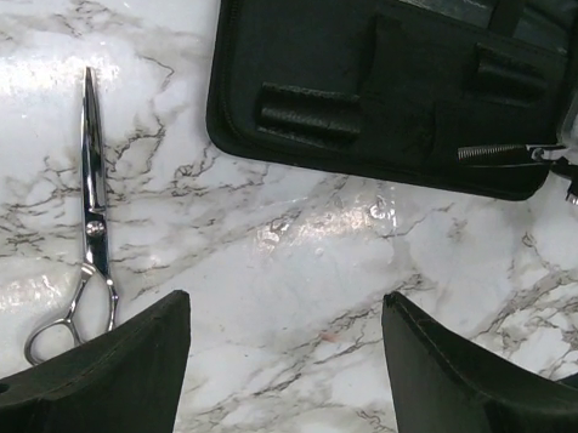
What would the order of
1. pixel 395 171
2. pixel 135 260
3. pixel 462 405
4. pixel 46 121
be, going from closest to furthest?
pixel 462 405, pixel 46 121, pixel 135 260, pixel 395 171

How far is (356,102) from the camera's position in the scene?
0.818ft

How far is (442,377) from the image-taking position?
81 mm

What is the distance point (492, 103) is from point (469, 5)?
56 mm

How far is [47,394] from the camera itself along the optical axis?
71mm

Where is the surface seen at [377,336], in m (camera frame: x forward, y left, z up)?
(0.296, -0.056, -0.076)

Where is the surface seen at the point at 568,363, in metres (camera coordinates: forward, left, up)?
(0.359, -0.221, -0.116)

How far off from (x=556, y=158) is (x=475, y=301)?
4.15 inches

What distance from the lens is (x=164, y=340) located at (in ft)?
0.393

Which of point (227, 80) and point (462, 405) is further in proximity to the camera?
point (227, 80)

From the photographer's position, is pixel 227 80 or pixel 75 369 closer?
pixel 75 369

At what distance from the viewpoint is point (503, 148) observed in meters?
0.286

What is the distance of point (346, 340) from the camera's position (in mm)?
290

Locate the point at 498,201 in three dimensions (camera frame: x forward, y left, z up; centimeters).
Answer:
(30.5, -13.7, 0.9)

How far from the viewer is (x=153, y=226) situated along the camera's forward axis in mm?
240

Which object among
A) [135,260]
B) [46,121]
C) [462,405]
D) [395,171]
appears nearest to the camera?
[462,405]

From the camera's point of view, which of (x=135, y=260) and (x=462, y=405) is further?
(x=135, y=260)

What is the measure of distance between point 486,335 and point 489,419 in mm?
294

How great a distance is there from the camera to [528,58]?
0.280 m

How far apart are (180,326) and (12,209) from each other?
132 millimetres

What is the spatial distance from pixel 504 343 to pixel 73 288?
0.285 metres

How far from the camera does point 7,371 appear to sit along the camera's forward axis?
9.13 inches

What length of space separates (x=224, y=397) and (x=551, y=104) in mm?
269
